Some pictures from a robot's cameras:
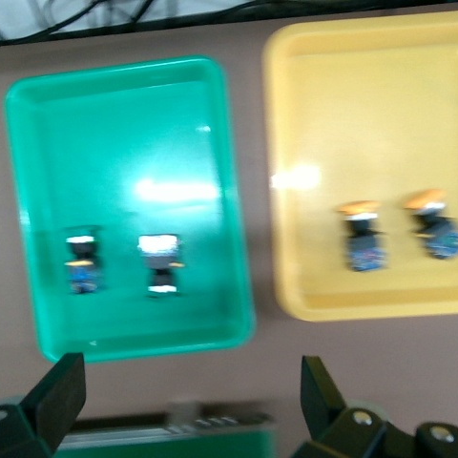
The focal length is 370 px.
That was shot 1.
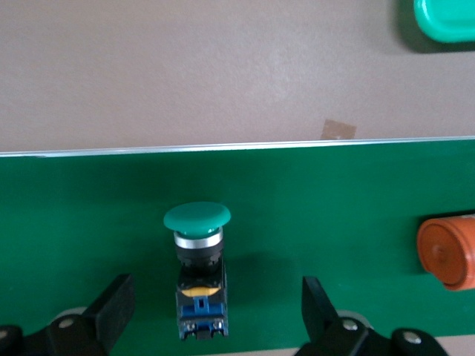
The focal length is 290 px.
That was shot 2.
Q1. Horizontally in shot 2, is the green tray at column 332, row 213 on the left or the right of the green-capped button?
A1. Right.

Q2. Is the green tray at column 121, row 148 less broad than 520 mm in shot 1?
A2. Yes.

